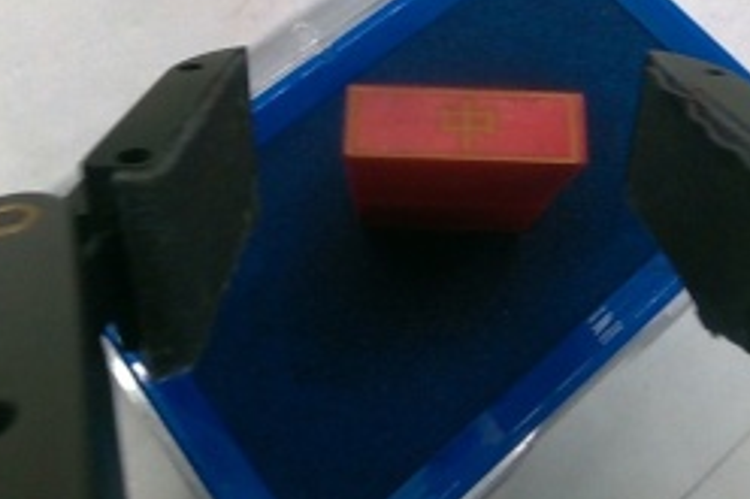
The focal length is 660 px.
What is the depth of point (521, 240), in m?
0.127
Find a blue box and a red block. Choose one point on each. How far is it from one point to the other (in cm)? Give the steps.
Blue box: pixel (394, 397), depth ≈ 11.8 cm
Red block: pixel (464, 158), depth ≈ 9.0 cm
Offset in the image plane ≈ 4.4 cm
Depth offset = 11.8 - 9.0 = 2.8 cm
Distance = sqrt(offset in the image plane^2 + depth offset^2) = sqrt(4.4^2 + 2.8^2) = 5.2 cm
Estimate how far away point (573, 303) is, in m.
0.123
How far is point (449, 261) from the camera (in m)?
0.126
